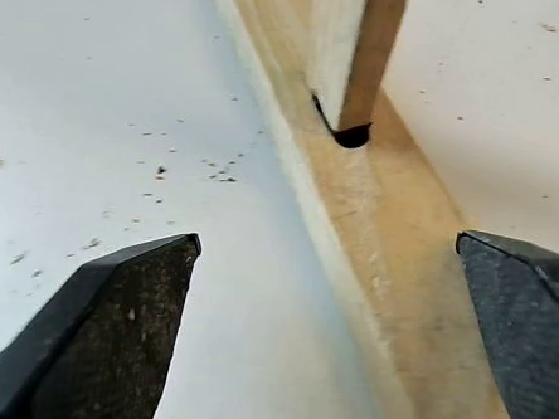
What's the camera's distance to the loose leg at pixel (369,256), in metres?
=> It's roughly 0.091 m from the lens.
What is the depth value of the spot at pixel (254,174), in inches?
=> It's about 5.4 in away.
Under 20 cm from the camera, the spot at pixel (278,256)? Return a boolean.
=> true
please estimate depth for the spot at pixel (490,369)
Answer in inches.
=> The depth is 3.1 in.
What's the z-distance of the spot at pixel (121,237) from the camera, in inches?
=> It's about 5.0 in away.
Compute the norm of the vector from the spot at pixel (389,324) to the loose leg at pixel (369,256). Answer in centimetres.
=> My estimate is 1.7 cm.
